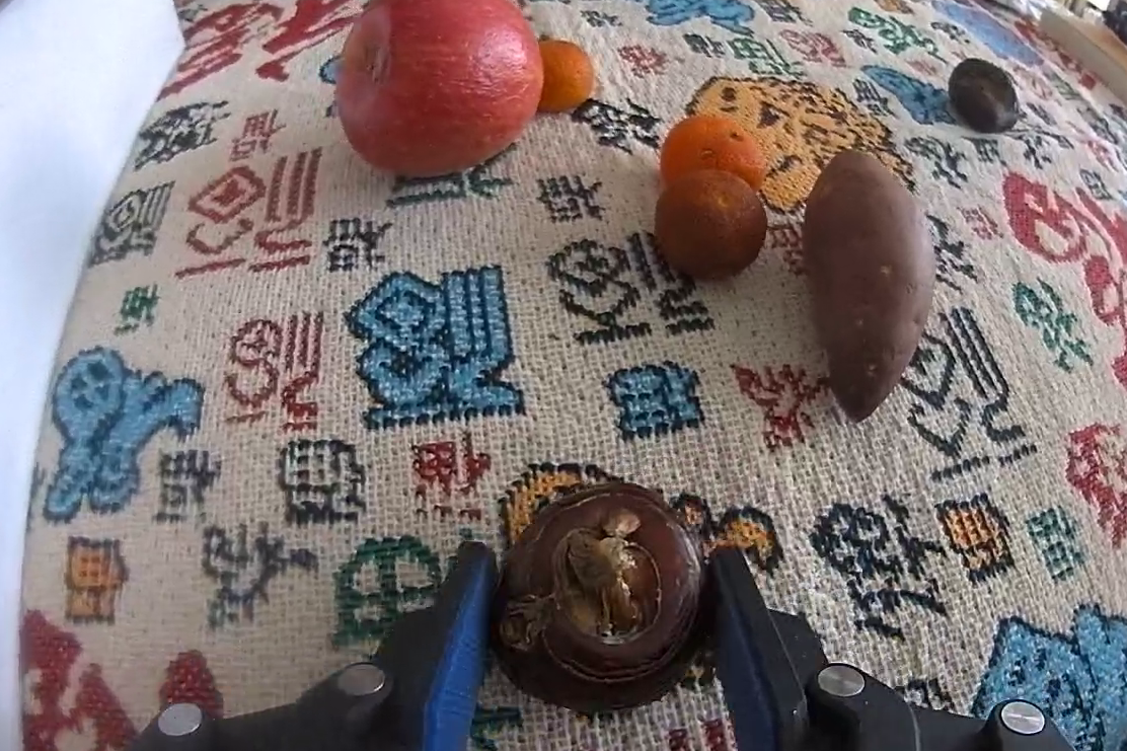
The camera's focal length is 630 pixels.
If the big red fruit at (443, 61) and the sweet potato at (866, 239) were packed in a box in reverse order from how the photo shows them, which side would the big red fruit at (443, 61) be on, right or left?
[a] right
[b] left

a

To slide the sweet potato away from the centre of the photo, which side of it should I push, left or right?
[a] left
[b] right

a

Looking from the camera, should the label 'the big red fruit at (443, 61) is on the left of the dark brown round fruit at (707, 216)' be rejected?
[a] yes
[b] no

b

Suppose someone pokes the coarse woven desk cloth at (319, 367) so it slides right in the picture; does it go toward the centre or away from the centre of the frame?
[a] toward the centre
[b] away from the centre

a

